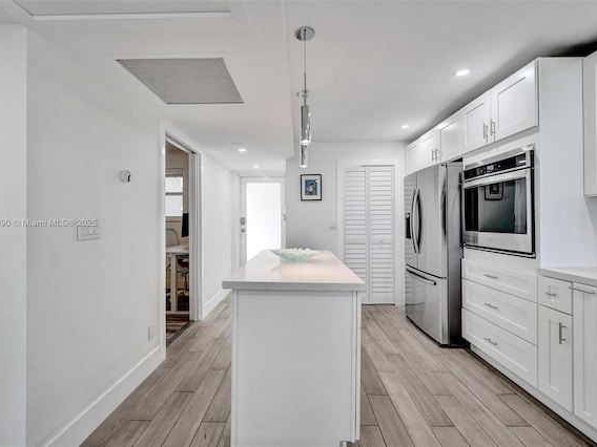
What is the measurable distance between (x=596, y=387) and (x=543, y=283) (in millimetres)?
585

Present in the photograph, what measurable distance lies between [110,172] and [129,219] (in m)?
0.37

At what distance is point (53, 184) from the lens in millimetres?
1560

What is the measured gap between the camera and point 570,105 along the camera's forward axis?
202 centimetres

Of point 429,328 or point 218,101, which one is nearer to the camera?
point 218,101

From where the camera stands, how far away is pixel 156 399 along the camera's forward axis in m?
2.15

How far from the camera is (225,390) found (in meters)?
2.23

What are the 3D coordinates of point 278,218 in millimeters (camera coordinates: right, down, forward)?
(-389, -88, 6074)

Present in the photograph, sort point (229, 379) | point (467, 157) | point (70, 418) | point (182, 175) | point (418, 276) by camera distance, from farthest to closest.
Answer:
point (182, 175) → point (418, 276) → point (467, 157) → point (229, 379) → point (70, 418)

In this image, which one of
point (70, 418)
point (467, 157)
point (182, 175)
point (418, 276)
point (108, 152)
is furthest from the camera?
point (182, 175)

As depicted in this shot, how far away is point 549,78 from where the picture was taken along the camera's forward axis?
6.60 feet

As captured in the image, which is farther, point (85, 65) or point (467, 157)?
point (467, 157)

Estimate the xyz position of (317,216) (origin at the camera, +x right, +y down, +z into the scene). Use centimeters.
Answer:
(27, -9, 448)

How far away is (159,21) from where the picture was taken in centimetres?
137

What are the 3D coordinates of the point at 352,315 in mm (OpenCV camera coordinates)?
(267, 455, 1589)

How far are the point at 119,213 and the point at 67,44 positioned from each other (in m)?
0.98

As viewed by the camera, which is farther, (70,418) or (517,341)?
(517,341)

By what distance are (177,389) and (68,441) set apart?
0.71 m

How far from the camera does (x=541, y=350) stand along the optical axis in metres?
2.01

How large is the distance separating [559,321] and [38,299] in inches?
109

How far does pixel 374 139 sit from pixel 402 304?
7.57 ft

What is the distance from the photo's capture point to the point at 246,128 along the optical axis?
9.86 feet

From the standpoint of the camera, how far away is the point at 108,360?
6.57ft
